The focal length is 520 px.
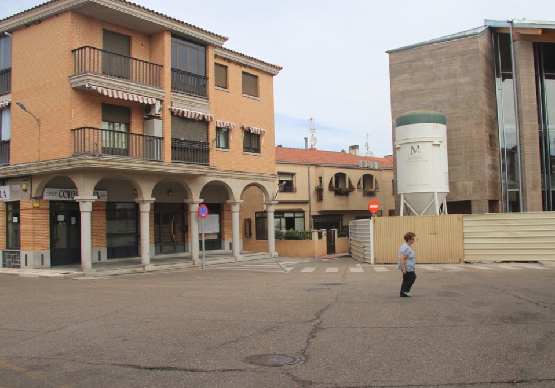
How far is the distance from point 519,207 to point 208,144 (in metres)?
17.3

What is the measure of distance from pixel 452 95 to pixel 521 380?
24938 mm

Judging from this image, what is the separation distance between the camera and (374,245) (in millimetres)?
22453

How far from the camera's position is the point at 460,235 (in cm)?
2106

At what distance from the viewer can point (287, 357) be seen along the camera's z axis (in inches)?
252

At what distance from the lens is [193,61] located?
73.9 feet

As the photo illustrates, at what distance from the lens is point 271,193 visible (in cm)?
2669

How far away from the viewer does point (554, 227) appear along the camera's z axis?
20.2 meters

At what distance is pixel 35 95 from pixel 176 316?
1389 centimetres

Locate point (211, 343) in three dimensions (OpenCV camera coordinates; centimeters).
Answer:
(-93, 209, 721)

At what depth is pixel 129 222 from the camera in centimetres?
2284

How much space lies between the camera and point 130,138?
65.5 feet

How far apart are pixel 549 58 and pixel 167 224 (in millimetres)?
23872

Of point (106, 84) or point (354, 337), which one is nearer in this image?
point (354, 337)

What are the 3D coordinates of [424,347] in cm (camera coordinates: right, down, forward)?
(193, 202, 675)

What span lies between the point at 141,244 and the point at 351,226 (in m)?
12.4

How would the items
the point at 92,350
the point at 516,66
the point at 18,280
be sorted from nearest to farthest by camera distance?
1. the point at 92,350
2. the point at 18,280
3. the point at 516,66

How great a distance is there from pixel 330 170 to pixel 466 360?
32591 mm

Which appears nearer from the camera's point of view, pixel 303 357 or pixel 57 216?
pixel 303 357

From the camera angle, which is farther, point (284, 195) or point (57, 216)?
point (284, 195)

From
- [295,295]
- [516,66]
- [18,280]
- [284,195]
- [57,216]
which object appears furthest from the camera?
[284,195]

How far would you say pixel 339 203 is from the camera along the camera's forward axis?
128 feet

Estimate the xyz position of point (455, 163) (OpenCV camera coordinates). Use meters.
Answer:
(9.69, -1.69, 27.99)
